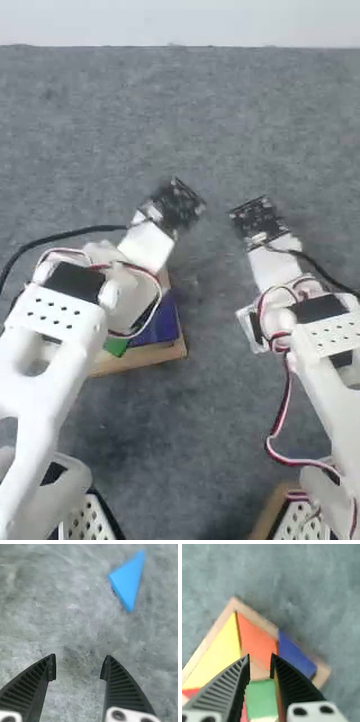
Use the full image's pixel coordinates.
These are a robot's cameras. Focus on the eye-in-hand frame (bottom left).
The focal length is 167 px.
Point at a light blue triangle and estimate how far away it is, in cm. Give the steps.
Location: (128, 579)
Opposite edges: (109, 575), (140, 582)
Size in the image = sqrt((140 - 109)**2 + (582 - 575)**2) = 32 px
True size ~ 2.5 cm
Distance = focal length * true size / size in the image = 167 * 2.5 / 32 = 13.0 cm
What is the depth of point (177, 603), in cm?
14.2
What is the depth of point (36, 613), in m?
0.138
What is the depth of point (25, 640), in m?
0.139
